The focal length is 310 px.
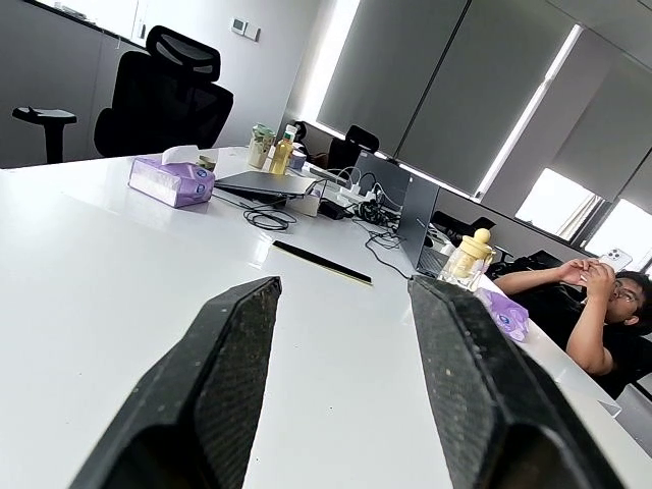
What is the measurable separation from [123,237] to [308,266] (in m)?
0.292

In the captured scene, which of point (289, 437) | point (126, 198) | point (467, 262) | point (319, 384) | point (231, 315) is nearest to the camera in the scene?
point (231, 315)

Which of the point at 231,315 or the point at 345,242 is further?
the point at 345,242

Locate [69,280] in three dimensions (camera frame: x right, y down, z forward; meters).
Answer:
(-0.271, 0.016, 0.314)

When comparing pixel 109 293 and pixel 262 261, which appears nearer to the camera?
pixel 109 293

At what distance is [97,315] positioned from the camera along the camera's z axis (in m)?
0.292

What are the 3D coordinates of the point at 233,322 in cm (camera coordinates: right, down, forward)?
(-2.3, 1.3, 6.8)

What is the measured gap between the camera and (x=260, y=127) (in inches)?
44.34

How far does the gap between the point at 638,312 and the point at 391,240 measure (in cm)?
91.7

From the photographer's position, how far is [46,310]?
0.898 feet

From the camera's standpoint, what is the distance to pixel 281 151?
1.121 meters

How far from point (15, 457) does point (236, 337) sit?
8.70 inches

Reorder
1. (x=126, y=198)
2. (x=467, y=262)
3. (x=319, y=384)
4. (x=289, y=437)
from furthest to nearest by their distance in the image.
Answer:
(x=467, y=262) > (x=126, y=198) > (x=319, y=384) > (x=289, y=437)

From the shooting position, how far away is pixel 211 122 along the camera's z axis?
1492 millimetres

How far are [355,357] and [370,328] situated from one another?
0.291 ft

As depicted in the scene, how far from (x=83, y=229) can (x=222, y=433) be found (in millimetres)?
462

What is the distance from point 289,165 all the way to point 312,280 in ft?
3.574

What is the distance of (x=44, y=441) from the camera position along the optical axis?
0.190 meters

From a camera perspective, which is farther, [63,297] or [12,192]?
[12,192]

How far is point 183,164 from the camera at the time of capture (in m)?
0.601

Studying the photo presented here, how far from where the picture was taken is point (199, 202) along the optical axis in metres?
0.629

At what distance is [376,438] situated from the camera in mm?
301

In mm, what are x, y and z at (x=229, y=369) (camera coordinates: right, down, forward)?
(-22, 22, 64)
